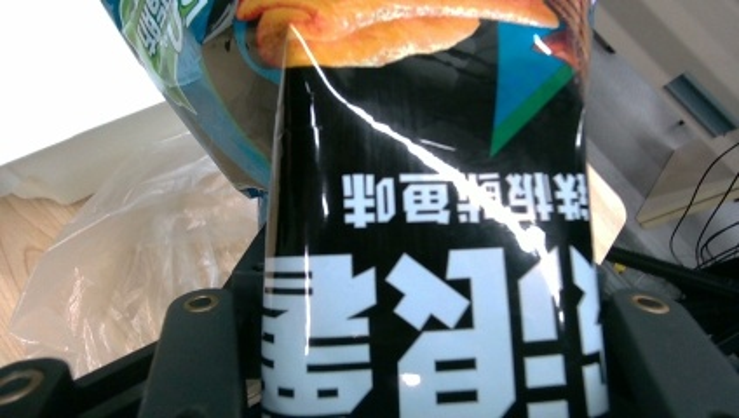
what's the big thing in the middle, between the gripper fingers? It's a shiny snack packet with large Chinese characters on it.
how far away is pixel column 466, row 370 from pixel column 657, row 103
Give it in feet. 7.4
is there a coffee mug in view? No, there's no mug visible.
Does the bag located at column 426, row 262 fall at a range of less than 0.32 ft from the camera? yes
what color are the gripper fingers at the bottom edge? dark grey / black
